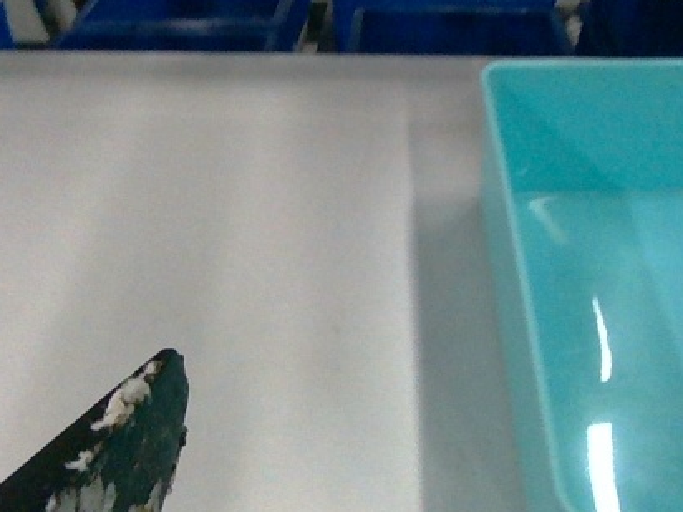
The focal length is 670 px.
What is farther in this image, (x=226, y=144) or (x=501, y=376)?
(x=226, y=144)

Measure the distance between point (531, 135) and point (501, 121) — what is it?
0.022 metres

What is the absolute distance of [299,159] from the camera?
0.457 m

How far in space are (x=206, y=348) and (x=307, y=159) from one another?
6.01 inches

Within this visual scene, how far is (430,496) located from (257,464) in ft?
0.270

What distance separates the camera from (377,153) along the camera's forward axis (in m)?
0.455

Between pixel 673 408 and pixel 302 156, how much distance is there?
277 millimetres

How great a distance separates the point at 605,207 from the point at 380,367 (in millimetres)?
178

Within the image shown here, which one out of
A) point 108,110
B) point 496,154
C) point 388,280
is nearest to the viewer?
point 496,154

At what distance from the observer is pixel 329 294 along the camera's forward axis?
38.5 centimetres

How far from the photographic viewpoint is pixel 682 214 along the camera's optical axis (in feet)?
1.309

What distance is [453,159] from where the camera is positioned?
446 millimetres

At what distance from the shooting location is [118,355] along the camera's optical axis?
1.221 feet

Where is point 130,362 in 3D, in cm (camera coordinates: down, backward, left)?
(5.6, -36.9, 11.1)

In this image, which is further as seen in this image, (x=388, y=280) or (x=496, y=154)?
(x=388, y=280)

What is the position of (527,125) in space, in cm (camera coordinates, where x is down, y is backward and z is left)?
(-7.5, -37.0, -10.7)

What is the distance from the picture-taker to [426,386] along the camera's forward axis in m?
0.343

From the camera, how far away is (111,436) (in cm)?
8.1

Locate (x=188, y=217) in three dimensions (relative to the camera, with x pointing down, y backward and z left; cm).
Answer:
(-2.5, -43.1, 9.5)

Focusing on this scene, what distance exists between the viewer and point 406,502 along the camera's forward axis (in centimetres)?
30.8

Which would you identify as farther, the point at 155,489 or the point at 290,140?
the point at 290,140

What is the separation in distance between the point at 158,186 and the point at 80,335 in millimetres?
115

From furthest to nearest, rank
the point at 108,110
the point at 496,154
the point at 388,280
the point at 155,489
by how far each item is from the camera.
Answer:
the point at 108,110 > the point at 388,280 > the point at 496,154 > the point at 155,489
